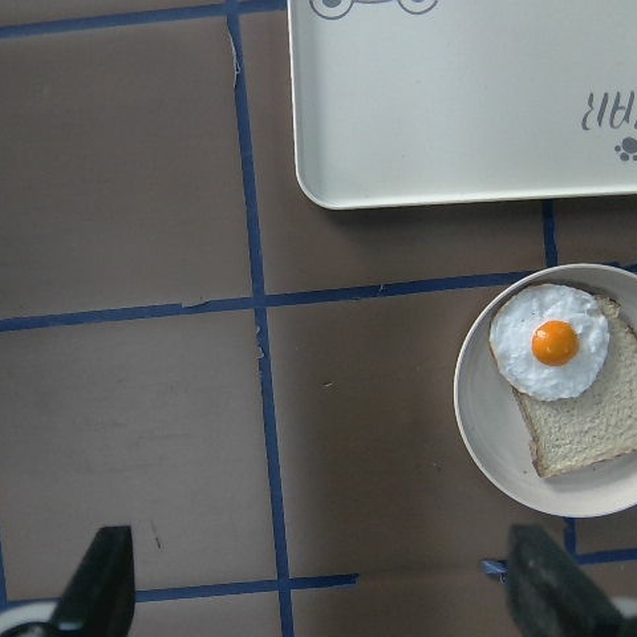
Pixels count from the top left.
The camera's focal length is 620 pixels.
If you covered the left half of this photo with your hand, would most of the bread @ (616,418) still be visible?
Yes
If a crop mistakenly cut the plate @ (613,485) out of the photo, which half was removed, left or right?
Right
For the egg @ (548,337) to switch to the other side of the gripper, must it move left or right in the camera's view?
Left
